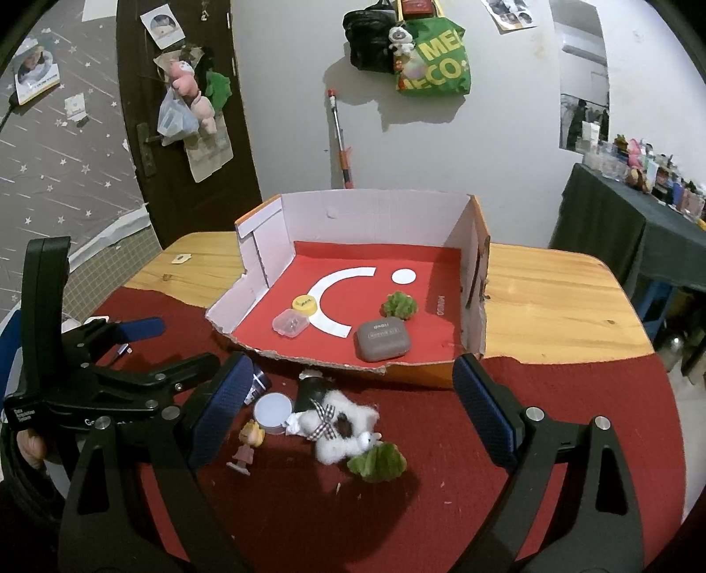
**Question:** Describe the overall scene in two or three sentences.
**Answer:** An open cardboard box with a red bottom sits on a wooden table partly covered by a dark red cloth, with a few small items inside it and more in front of it. Black gripper jaws with blue pads reach in from the bottom of the view, and another black gripper is at the left. Behind the table are a pale wall with hanging bags, a dark door with plush toys hanging on it, and a side table covered with a dark cloth.

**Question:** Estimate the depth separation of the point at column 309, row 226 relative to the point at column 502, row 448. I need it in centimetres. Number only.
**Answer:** 34.8

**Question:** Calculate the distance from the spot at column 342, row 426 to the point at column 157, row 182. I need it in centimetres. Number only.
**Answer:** 136.7

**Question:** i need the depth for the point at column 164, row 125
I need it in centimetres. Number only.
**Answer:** 93.1

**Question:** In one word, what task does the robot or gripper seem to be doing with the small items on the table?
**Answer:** Sorting

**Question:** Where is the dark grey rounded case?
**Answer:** Inside the open cardboard box

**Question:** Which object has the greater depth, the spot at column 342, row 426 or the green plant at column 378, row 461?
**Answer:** spot at column 342, row 426

